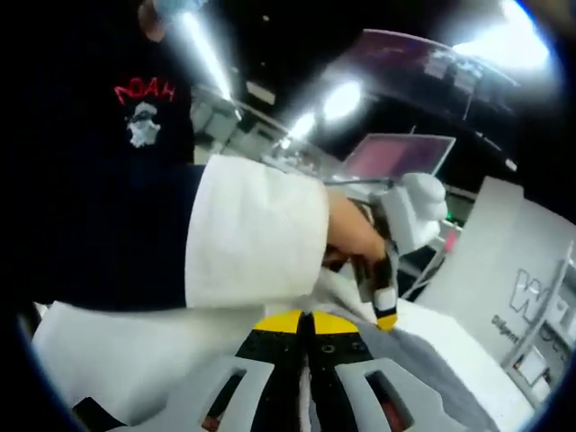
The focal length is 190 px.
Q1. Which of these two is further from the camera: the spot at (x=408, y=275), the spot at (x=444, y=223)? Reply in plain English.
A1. The spot at (x=444, y=223) is farther.

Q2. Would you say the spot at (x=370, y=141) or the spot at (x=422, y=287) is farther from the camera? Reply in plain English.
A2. That would be the spot at (x=422, y=287).

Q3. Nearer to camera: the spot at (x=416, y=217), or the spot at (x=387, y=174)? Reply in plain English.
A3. The spot at (x=416, y=217), it seems.

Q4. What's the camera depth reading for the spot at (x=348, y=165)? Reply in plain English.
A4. Its depth is about 57.0 centimeters.

